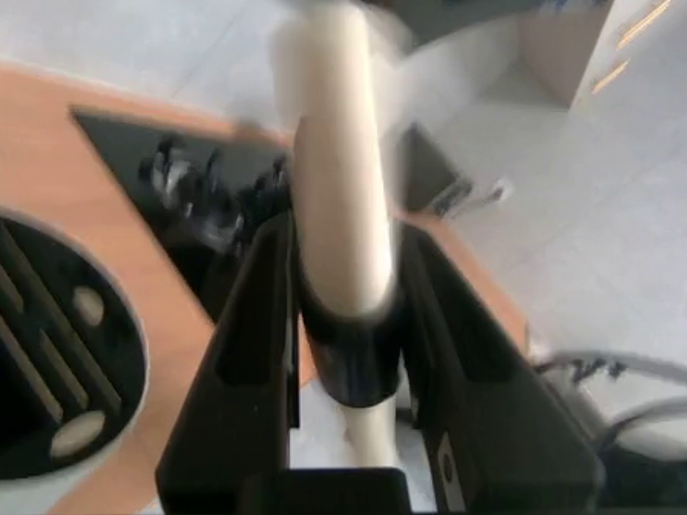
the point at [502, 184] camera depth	177.6 cm
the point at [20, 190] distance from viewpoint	51.4 cm
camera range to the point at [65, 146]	62.9 cm
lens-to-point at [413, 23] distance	98.1 cm
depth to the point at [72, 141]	64.8 cm
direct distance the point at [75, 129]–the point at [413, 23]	65.7 cm
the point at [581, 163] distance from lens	169.2 cm
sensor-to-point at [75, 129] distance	67.3 cm
